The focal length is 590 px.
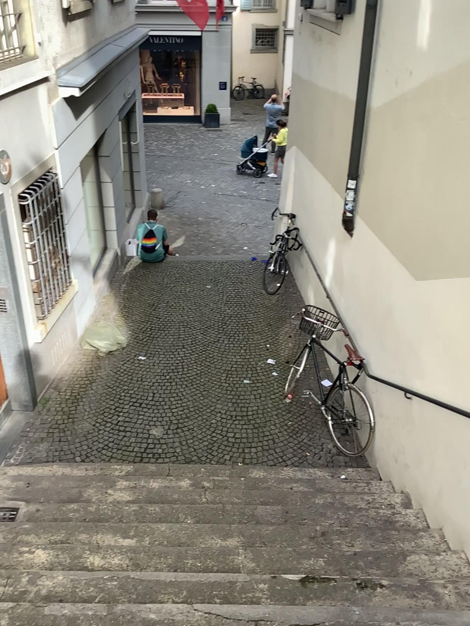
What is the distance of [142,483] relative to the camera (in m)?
4.59

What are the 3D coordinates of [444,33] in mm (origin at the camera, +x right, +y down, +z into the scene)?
(1326, -1772, 3702)

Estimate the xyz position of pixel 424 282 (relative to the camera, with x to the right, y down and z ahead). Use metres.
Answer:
(1.36, -0.22, 4.20)

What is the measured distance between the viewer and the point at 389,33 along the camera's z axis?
4.61 m

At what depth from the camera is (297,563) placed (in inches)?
132

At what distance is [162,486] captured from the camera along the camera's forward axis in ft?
14.9

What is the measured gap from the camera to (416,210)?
424 cm

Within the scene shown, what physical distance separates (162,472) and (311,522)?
1.43 meters

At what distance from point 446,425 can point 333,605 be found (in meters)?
1.54

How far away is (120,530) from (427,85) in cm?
355

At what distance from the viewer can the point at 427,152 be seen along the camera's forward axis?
403 centimetres

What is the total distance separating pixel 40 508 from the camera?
4.04m

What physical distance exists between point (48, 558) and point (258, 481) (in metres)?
1.89

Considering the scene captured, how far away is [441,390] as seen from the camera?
13.2 ft

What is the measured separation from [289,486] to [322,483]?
0.92ft

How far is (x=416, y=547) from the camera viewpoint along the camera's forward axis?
3.60 meters

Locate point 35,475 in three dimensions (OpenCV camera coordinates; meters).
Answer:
(-1.60, 1.30, 4.70)
